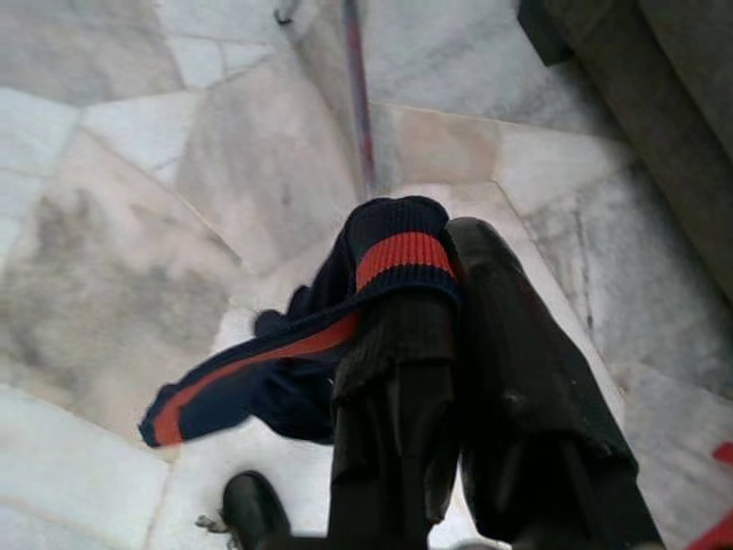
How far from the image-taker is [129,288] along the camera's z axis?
2.150 feet

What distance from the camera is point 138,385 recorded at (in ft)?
2.056

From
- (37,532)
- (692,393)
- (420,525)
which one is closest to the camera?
(420,525)

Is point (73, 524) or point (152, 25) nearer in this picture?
point (73, 524)

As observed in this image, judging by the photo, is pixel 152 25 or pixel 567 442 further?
pixel 152 25

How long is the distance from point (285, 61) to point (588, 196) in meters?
0.559

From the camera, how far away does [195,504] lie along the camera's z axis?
1.984 feet

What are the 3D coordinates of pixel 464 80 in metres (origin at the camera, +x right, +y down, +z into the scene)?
(0.170, -0.327, 0.804)

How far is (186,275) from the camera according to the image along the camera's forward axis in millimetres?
667

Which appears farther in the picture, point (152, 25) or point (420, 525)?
point (152, 25)

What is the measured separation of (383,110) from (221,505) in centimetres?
63.5

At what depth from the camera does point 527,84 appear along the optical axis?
82.7 centimetres

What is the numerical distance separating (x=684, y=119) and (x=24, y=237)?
35.89 inches

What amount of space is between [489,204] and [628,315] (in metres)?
0.287

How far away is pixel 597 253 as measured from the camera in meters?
0.766

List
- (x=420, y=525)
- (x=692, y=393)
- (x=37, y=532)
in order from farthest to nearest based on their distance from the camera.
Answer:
(x=692, y=393), (x=37, y=532), (x=420, y=525)

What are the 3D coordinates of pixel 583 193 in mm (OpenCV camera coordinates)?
(371, -129, 791)

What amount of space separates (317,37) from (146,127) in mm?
320

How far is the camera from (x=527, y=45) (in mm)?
848

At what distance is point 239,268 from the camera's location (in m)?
0.678

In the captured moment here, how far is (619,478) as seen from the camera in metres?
0.088

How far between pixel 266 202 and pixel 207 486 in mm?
405

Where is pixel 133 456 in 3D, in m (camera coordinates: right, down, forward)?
(-0.308, 0.248, 0.608)
